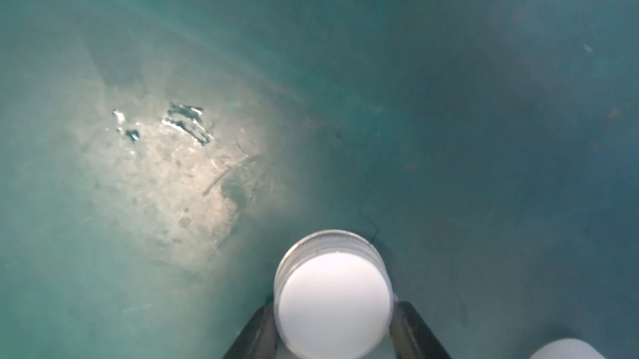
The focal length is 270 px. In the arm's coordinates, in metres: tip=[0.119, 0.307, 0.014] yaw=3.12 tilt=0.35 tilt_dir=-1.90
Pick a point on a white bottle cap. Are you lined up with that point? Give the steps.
White bottle cap: at (334, 304)
Where the gripper would land: (330, 322)
Error right in the picture ≈ 0.001 m
Error up in the picture ≈ 0.012 m
Picture right, in the arm's axes = (cos(yaw), sin(yaw)) = (cos(3.12), sin(3.12)) = (-1.000, 0.022)
Picture up, in the arm's axes = (-sin(yaw), cos(yaw)) = (-0.022, -1.000)
Move = error right · picture right + error up · picture up = 0.001 · (-1.000, 0.022) + 0.012 · (-0.022, -1.000) = (-0.001, -0.012) m
Goal = tip + move = (0.119, 0.307) + (-0.001, -0.012) = (0.118, 0.295) m
Distance to move = √((-0.001)² + (-0.012)²) = 0.012 m
Lined up (within 0.02 m)? 0.012 < 0.02, so yes
